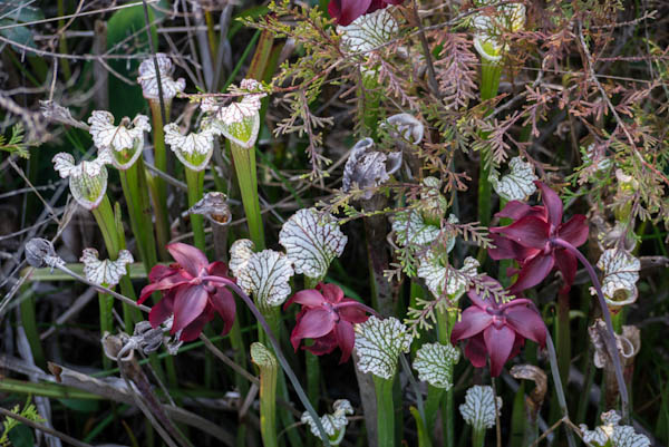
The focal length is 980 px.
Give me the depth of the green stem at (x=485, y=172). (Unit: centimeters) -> Approx. 89.4 cm.
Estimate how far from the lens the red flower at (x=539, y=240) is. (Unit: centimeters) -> Approx. 73.6 cm.
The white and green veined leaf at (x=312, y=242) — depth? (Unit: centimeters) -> Approx. 78.5 cm.
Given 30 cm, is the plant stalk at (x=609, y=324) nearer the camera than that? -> Nope.
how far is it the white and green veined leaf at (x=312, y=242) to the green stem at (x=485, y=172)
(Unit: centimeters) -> Approx. 20.0 cm.
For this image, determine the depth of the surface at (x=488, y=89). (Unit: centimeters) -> Approx. 86.6 cm.
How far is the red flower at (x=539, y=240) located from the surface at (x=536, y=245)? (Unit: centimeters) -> Approx. 0.5 cm.
